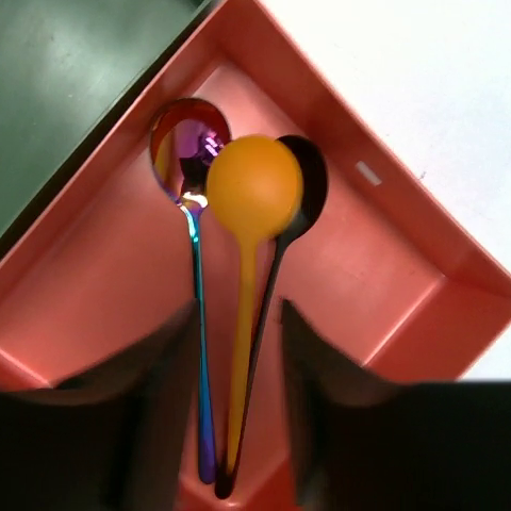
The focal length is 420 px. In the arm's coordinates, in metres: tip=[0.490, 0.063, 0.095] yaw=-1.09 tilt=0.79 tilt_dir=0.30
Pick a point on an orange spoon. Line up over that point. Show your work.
Orange spoon: pixel (253, 186)
Where the gripper would land: (221, 276)
Offset right in the image ≈ 0.014 m
Offset up in the image ≈ 0.046 m
Image right, in the arm's axes = (cos(yaw), sin(yaw)) = (cos(-1.09), sin(-1.09)) = (0.462, -0.887)
Image up, in the arm's axes = (-sin(yaw), cos(yaw)) = (0.887, 0.462)
Move = offset right * image right + offset up * image up = 0.014 * (0.462, -0.887) + 0.046 * (0.887, 0.462) = (0.047, 0.009) m
Goal = tip + move = (0.490, 0.063) + (0.047, 0.009) = (0.537, 0.072) m
Distance to move = sqrt(0.047^2 + 0.009^2) = 0.048 m
Lined up to begin with (within 0.02 m)? 0.048 >= 0.02, so no
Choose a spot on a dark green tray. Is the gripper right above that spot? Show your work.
Dark green tray: pixel (25, 82)
Where the gripper would land: (221, 276)
Offset right in the image ≈ -0.093 m
Offset up in the image ≈ 0.094 m
Image right, in the arm's axes = (cos(yaw), sin(yaw)) = (cos(-1.09), sin(-1.09)) = (0.462, -0.887)
Image up, in the arm's axes = (-sin(yaw), cos(yaw)) = (0.887, 0.462)
Move = offset right * image right + offset up * image up = -0.093 * (0.462, -0.887) + 0.094 * (0.887, 0.462) = (0.040, 0.126) m
Goal = tip + move = (0.490, 0.063) + (0.040, 0.126) = (0.530, 0.189) m
Distance to move = sqrt(0.040^2 + 0.126^2) = 0.132 m
Lined up (within 0.02 m)? 0.132 >= 0.02, so no
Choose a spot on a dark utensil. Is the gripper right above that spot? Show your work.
Dark utensil: pixel (308, 154)
Where the gripper would land: (221, 276)
Offset right in the image ≈ 0.044 m
Offset up in the image ≈ 0.064 m
Image right, in the arm's axes = (cos(yaw), sin(yaw)) = (cos(-1.09), sin(-1.09)) = (0.462, -0.887)
Image up, in the arm's axes = (-sin(yaw), cos(yaw)) = (0.887, 0.462)
Move = offset right * image right + offset up * image up = 0.044 * (0.462, -0.887) + 0.064 * (0.887, 0.462) = (0.077, -0.009) m
Goal = tip + move = (0.490, 0.063) + (0.077, -0.009) = (0.567, 0.054) m
Distance to move = sqrt(0.077^2 + (-0.009)^2) = 0.078 m
Lined up (within 0.02 m)? 0.078 >= 0.02, so no
